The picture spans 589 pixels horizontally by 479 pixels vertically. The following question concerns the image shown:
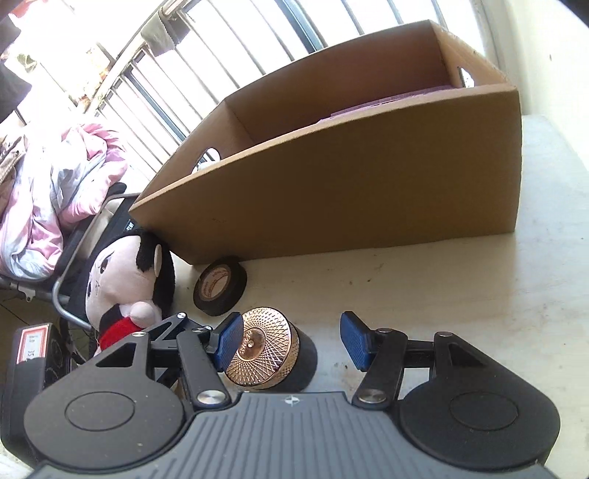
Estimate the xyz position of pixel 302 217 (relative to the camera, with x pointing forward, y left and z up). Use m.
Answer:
(0.203, -0.010, 0.025)

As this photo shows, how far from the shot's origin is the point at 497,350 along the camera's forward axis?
118 mm

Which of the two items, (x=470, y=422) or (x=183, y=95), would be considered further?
(x=183, y=95)

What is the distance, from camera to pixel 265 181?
0.178 meters

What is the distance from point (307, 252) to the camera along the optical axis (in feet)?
0.813

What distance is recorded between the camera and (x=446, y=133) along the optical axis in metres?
0.109

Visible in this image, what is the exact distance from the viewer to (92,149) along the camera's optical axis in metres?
0.481

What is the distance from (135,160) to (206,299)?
1434 mm

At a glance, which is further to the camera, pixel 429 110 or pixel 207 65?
pixel 207 65

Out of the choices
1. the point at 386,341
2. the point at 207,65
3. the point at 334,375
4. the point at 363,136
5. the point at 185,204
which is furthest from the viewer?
the point at 207,65

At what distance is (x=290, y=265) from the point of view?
25.6cm

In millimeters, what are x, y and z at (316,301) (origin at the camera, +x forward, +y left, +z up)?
(218, -22, -42)

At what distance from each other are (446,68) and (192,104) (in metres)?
1.000

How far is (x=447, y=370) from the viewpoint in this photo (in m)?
0.061

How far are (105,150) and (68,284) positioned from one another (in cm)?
33.6

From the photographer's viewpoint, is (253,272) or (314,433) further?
(253,272)

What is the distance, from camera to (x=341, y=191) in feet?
0.551

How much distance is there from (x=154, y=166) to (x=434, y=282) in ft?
5.003

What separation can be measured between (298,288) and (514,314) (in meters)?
0.175

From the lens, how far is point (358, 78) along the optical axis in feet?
1.095

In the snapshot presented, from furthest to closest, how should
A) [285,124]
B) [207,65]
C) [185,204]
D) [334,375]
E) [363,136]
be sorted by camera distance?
[207,65]
[285,124]
[185,204]
[334,375]
[363,136]

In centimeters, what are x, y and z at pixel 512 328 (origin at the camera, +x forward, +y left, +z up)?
(11.8, -13.7, -4.8)

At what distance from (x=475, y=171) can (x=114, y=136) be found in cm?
72.3
